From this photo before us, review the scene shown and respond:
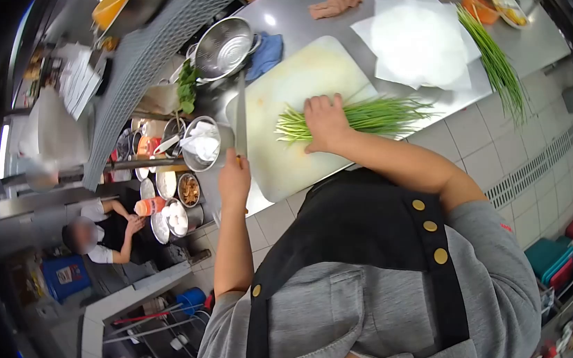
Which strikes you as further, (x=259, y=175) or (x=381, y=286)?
(x=259, y=175)

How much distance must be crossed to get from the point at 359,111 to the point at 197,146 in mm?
472

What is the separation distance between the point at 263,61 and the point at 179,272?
6.062 ft

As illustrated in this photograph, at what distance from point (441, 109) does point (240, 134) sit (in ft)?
1.709

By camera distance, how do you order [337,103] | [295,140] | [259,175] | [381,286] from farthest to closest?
[259,175] → [295,140] → [337,103] → [381,286]

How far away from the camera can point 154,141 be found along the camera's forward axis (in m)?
0.647

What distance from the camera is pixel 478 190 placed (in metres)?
0.216

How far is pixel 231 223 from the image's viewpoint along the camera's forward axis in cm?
41.9

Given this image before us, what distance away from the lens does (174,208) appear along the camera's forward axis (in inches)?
29.38

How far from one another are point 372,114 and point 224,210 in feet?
1.270

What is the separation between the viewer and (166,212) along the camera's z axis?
76.3cm

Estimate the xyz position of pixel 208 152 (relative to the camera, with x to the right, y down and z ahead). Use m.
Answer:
(-0.238, -0.081, 0.614)

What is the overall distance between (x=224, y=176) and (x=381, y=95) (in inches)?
16.14

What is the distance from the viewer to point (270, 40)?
53.9 cm

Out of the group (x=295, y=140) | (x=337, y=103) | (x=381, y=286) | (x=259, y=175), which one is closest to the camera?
(x=381, y=286)

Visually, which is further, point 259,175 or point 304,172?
point 259,175

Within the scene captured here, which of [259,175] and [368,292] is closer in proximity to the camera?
[368,292]

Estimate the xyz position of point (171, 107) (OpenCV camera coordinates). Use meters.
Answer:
(-0.397, -0.246, 0.625)

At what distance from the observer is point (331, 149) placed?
0.416 meters

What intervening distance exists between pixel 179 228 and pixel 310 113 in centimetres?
64.0

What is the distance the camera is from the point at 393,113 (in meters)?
0.436

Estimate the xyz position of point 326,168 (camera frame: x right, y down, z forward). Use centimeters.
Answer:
(9.9, -2.6, 51.9)

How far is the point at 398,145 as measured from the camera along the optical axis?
13.15 inches
